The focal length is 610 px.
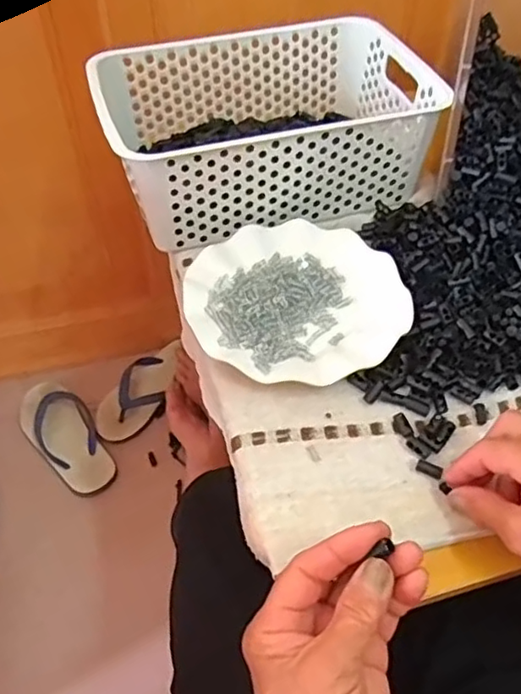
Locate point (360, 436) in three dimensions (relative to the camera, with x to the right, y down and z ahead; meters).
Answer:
(0.074, 0.066, 0.452)

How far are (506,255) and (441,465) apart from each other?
0.21 m

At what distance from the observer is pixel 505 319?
1.626 feet

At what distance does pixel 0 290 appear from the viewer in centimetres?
95.3

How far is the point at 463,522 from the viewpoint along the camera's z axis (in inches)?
15.88

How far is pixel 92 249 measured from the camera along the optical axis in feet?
3.16

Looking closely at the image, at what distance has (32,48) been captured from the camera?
0.72 meters

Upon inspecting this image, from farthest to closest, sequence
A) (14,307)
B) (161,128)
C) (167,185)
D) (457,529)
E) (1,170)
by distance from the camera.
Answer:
(14,307) → (1,170) → (161,128) → (167,185) → (457,529)

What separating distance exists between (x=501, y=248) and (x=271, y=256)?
0.666ft

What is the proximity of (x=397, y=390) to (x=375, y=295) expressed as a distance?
95 mm

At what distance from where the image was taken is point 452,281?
52.5 centimetres

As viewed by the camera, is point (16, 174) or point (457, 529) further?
point (16, 174)

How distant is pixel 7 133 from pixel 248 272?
43.3cm

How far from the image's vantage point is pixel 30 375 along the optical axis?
108.2 cm

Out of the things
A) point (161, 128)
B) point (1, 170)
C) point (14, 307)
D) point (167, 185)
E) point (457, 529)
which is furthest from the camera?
point (14, 307)

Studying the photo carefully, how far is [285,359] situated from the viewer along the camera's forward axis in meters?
0.48

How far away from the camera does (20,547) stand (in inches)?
34.91

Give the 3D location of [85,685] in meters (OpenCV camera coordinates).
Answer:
(-0.229, 0.445, 0.802)

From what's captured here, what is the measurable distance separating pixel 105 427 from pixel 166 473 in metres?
0.13

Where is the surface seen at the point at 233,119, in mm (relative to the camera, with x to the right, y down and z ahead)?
(-30, -254, 691)

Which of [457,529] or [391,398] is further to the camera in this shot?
[391,398]

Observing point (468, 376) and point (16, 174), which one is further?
point (16, 174)

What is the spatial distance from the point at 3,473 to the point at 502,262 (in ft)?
2.56
